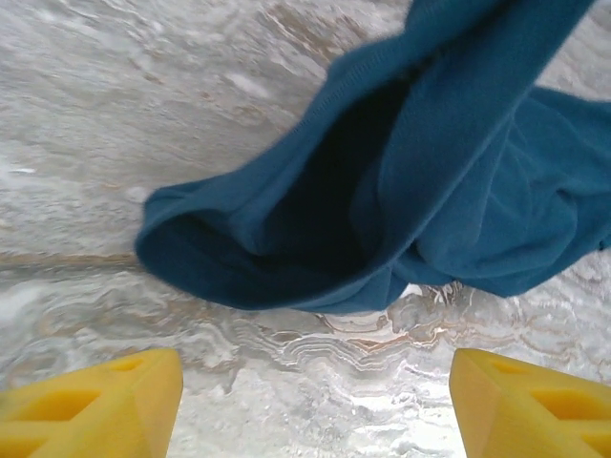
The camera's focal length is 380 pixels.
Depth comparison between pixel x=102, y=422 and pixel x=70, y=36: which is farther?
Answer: pixel x=70, y=36
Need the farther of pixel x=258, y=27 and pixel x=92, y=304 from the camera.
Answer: pixel x=258, y=27
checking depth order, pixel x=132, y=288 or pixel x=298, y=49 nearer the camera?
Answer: pixel x=132, y=288
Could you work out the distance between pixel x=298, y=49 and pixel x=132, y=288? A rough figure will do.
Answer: 9 inches
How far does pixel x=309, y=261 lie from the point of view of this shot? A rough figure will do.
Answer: 9 inches
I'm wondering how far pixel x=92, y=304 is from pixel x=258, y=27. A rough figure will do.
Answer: 9 inches
